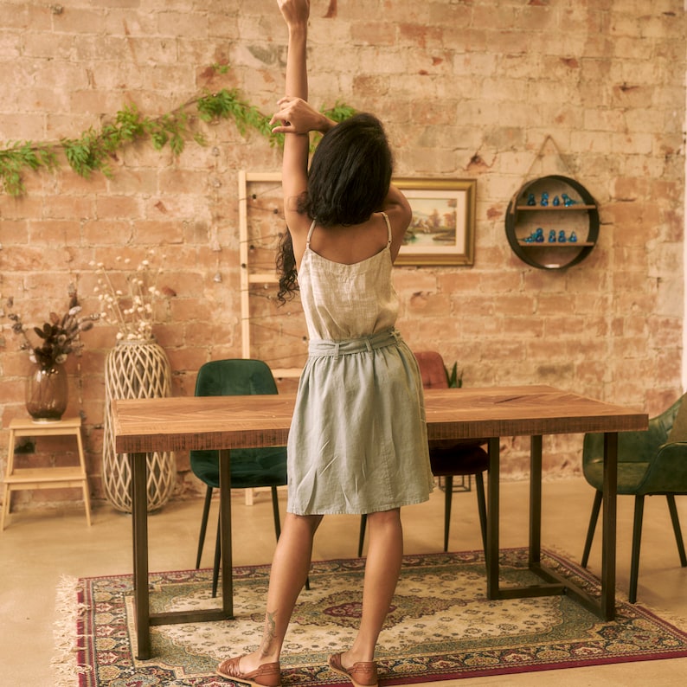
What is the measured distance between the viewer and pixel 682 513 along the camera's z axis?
182 inches

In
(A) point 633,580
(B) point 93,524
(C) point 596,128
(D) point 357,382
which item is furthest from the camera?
(C) point 596,128

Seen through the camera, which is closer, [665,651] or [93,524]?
[665,651]

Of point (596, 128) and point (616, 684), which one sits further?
point (596, 128)

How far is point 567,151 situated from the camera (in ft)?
17.4

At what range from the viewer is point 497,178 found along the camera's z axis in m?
5.22

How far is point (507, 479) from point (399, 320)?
1.19 meters

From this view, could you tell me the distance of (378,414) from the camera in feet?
8.21

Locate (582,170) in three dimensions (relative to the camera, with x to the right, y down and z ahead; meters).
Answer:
(1.47, -1.06, 5.34)

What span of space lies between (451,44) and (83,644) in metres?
3.83

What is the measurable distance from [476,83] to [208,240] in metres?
1.84

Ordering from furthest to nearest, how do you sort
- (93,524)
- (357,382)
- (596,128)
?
(596,128), (93,524), (357,382)

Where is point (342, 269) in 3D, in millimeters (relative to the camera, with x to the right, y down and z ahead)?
(-4, -207, 2426)

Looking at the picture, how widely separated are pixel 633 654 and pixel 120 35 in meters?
3.89

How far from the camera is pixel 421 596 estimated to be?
11.0 ft

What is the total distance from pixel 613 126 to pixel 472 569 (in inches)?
120

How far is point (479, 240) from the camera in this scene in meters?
5.23

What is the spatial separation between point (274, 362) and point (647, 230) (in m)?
2.50

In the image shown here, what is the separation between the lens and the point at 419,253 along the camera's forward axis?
5.14 m

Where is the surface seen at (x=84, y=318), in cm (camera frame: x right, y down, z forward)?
(-140, -13, 468)

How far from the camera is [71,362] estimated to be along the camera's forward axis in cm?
475

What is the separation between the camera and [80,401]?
478 cm
